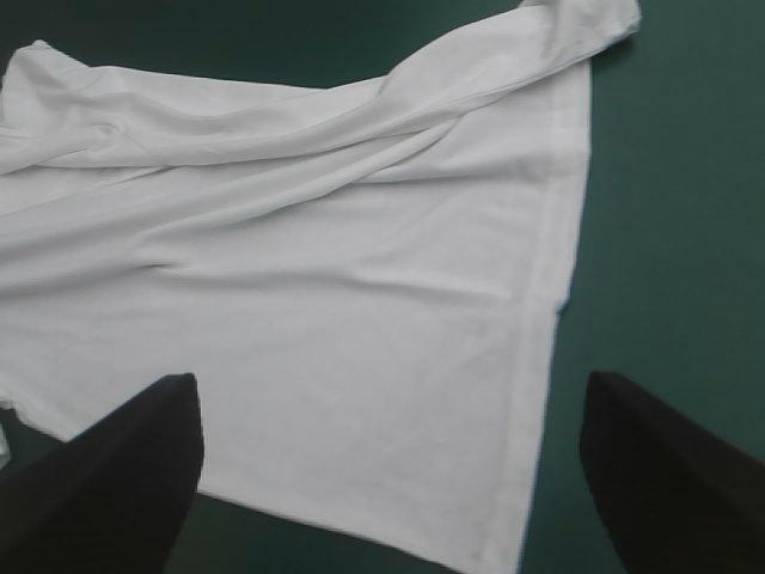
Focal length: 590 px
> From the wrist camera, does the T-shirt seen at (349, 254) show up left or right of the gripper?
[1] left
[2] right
1
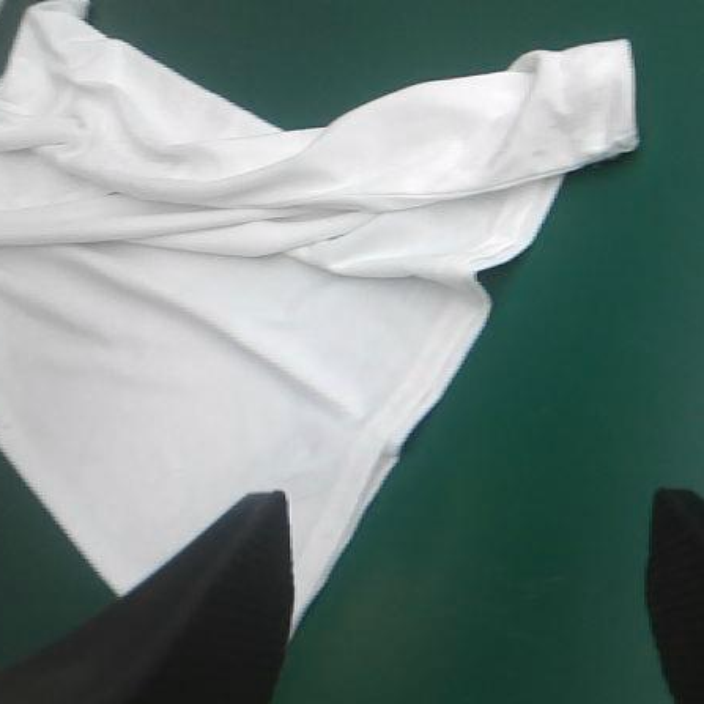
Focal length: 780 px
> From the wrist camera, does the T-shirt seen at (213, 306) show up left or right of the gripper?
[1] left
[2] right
1
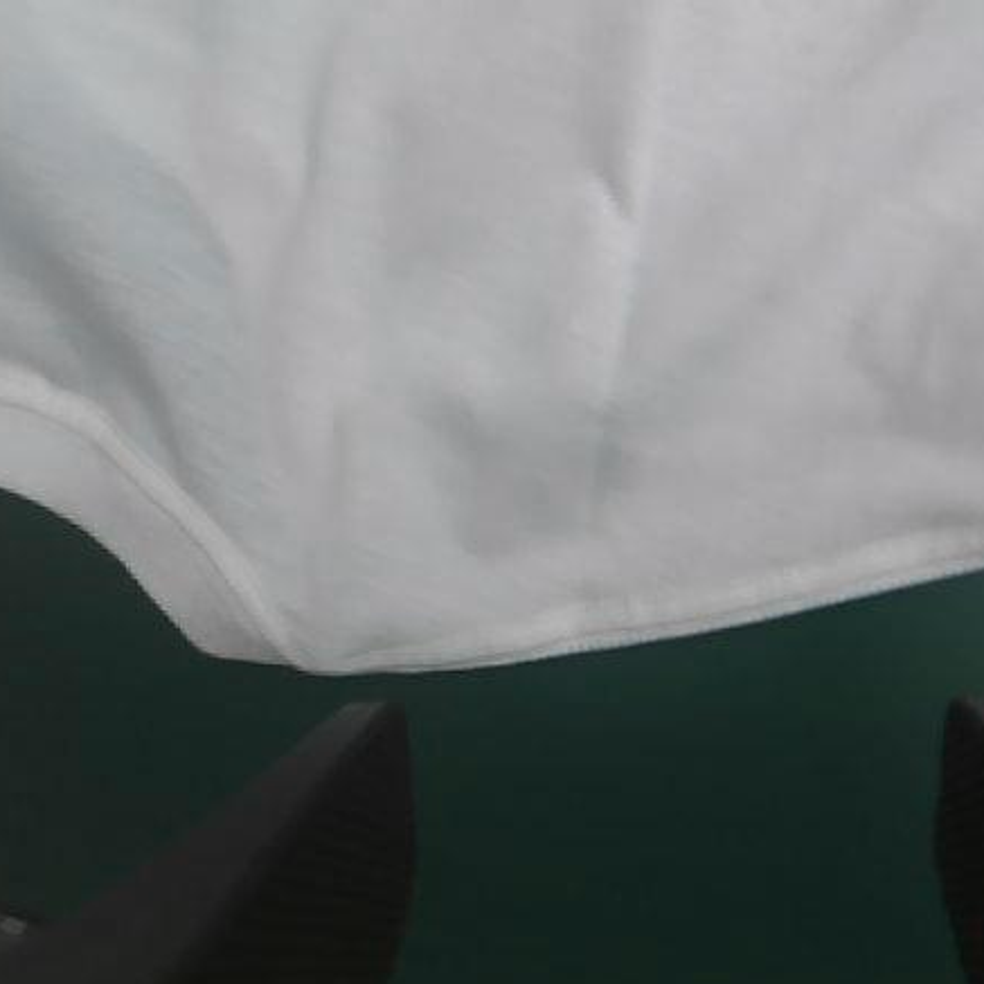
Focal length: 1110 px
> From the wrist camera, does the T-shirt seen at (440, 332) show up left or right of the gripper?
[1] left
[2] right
1
